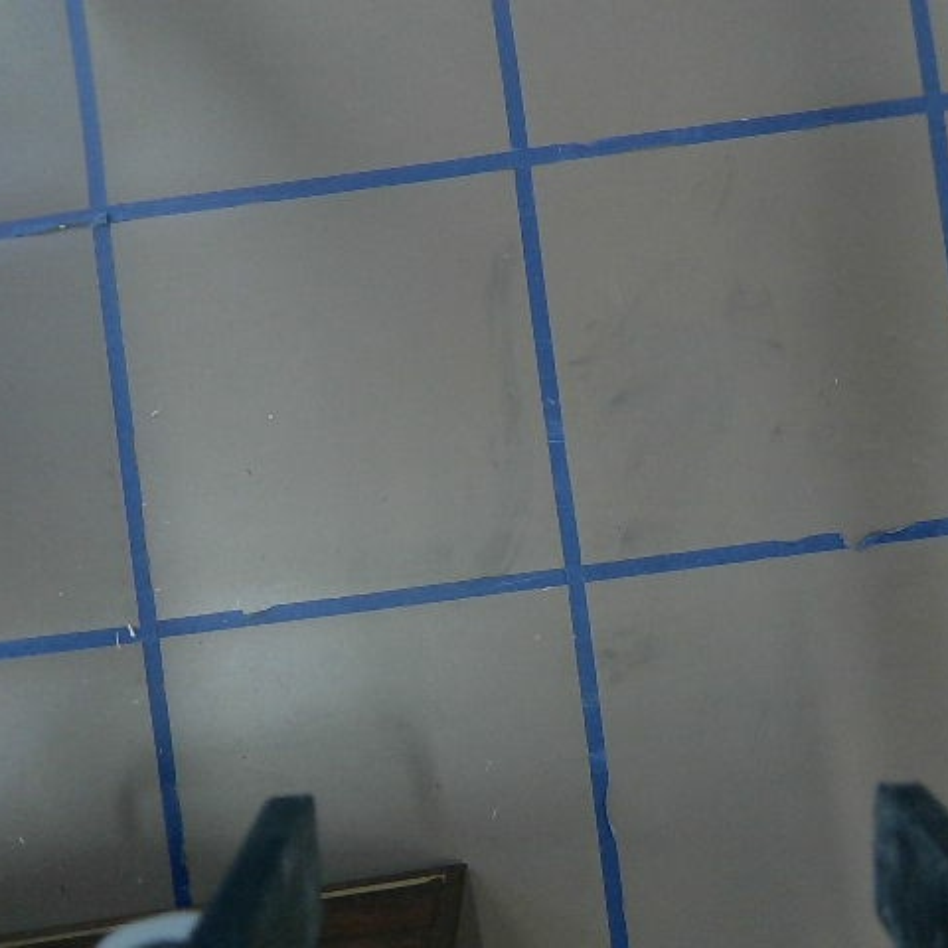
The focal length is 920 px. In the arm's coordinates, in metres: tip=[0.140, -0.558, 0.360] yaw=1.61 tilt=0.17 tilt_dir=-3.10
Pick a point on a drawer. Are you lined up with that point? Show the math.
Drawer: at (382, 899)
Where the gripper would land: (551, 618)
Offset right in the image ≈ -0.097 m
Offset up in the image ≈ -0.147 m
Image right, in the arm's axes = (cos(yaw), sin(yaw)) = (cos(1.61), sin(1.61)) = (-0.039, 0.999)
Image up, in the arm's axes = (-sin(yaw), cos(yaw)) = (-0.999, -0.039)
Move = offset right × image right + offset up × image up = -0.097 × (-0.039, 0.999) + (-0.147) × (-0.999, -0.039) = (0.151, -0.091) m
Target = tip + move = (0.140, -0.558) + (0.151, -0.091) = (0.291, -0.649) m
Length of the move = √(0.151² + (-0.091)²) = 0.176 m
Lined up (within 0.02 m)? 0.176 ≥ 0.02, so no
